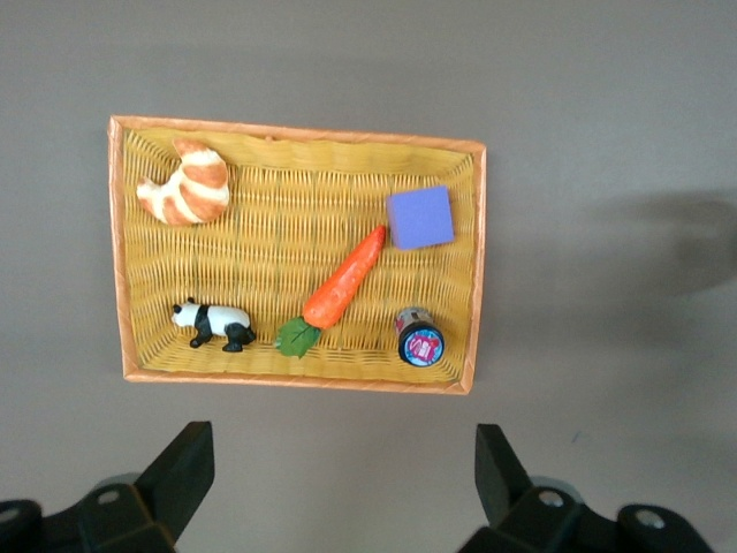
Should the end effector go left or right so it's aligned with the blue block? -> right
Is the pointing axis of your fingers within 0.04 m of the small jar? -> no
how far to strafe and how far to raise or lower to aim at the croissant -> left by 0.178 m, then up by 0.126 m
How far must the end effector move forward until its tips are level with the blue block? -> 0.323 m
Estimate how much forward motion is left before the fingertips come level with the tray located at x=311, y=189. -> 0.378 m
Please tell me how far I should go up or down in the end effector's frame to center on the blue block. -> up by 0.100 m
Going 0.6 m along the direction the fingers point: short of the panda still? -> no
